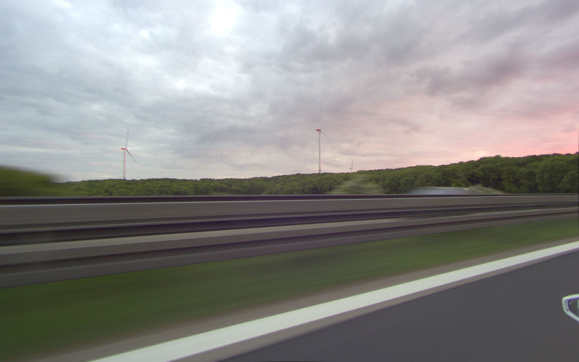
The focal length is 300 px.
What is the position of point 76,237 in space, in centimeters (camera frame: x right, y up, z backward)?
(-334, -81, -460)

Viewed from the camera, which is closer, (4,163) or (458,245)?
(458,245)

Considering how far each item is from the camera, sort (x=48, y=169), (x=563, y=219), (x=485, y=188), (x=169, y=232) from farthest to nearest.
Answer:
(x=485, y=188) → (x=48, y=169) → (x=563, y=219) → (x=169, y=232)

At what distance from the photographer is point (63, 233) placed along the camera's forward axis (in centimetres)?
463

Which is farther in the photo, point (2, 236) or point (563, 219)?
point (563, 219)

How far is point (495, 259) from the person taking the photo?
5.96m

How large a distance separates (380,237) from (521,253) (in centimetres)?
369

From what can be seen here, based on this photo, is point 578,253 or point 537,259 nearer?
point 537,259

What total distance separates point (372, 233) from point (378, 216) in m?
3.34

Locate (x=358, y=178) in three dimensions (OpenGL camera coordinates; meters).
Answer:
(6.92, 0.44, -30.64)

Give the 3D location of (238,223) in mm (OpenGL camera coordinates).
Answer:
(-1111, -815, -6224)

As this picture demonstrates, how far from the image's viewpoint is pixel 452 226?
21.4ft

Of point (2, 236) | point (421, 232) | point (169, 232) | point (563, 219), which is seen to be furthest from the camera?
point (563, 219)

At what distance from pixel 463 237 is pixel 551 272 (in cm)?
235

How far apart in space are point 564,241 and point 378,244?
586 centimetres

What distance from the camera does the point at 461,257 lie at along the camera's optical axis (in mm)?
5953

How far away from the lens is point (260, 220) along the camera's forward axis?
253 inches

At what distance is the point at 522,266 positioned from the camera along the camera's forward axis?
5.58 meters

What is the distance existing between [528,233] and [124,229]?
10.3 meters

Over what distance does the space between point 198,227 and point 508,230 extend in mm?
8733

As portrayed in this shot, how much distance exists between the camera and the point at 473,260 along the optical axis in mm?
5804

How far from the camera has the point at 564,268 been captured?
5555 millimetres

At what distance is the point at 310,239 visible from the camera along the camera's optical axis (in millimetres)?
4540
